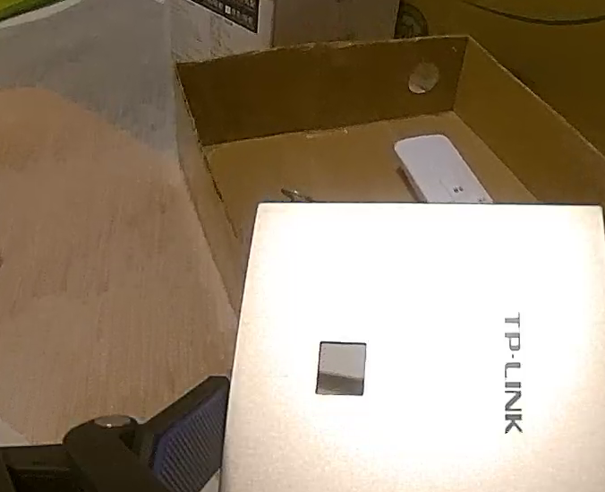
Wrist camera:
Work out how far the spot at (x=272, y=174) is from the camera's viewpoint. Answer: 16.5 in.
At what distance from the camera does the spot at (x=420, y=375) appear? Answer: Close to 5.4 in.
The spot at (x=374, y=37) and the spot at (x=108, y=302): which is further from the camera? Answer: the spot at (x=374, y=37)
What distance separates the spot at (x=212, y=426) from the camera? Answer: It's roughly 5.3 in from the lens.
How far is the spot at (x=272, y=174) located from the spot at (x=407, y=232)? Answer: approx 10.7 in
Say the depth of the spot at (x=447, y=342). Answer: 5.5 in, roughly.
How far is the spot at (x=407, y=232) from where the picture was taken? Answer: The spot at (x=407, y=232) sits about 6.0 in away.
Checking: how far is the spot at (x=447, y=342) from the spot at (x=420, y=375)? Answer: My estimate is 0.4 in.
